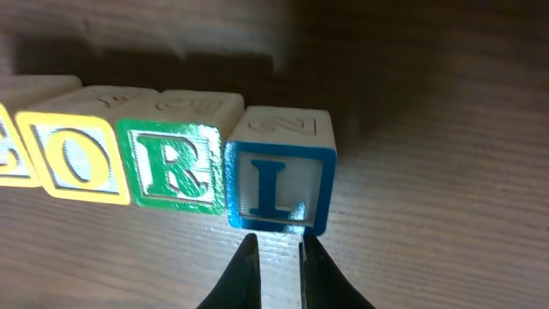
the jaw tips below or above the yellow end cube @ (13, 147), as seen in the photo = below
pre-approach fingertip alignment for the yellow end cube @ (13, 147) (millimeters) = 78 left, 38 up
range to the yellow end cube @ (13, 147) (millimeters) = 83
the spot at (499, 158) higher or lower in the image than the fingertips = higher
